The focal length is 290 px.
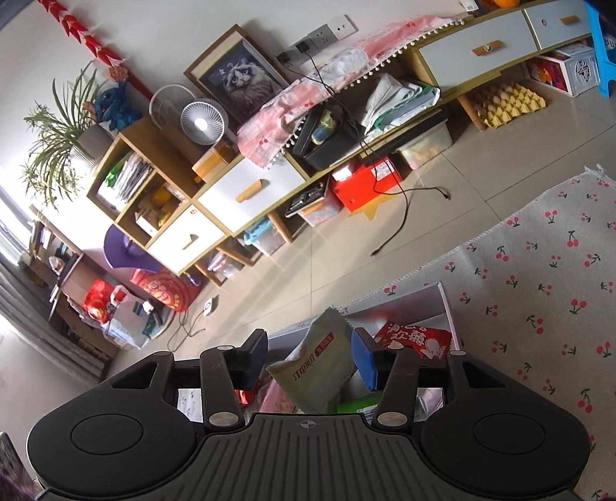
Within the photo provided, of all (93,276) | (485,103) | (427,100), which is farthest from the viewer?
(93,276)

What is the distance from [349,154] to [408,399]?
904 millimetres

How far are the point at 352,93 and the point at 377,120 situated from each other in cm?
14.3

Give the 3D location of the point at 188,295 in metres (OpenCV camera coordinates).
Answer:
(-0.644, 0.156, 1.436)

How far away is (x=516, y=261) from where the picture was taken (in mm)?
213

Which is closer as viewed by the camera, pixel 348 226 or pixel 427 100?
pixel 427 100

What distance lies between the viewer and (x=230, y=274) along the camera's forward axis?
1.321m

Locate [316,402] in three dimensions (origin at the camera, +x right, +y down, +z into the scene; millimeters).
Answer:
(5, 106, 205)

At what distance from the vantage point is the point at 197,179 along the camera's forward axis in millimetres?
1018

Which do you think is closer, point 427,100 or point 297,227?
point 427,100

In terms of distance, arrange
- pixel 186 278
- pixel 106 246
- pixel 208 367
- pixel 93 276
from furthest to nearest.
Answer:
pixel 93 276
pixel 186 278
pixel 106 246
pixel 208 367

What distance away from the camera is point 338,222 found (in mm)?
1035

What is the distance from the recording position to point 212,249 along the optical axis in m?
1.262

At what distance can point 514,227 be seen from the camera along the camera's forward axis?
0.231 m

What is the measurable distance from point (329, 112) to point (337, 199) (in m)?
0.356

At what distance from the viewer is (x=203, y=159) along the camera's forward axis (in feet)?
2.955

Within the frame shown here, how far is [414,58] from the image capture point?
676 mm

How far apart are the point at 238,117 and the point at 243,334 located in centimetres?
83.8

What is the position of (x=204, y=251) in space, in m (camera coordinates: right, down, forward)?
(-0.444, -0.060, 1.162)

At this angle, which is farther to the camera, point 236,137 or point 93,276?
point 93,276

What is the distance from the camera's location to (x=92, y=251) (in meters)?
1.516

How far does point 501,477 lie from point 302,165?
963 millimetres

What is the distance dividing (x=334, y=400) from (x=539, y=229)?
0.246m
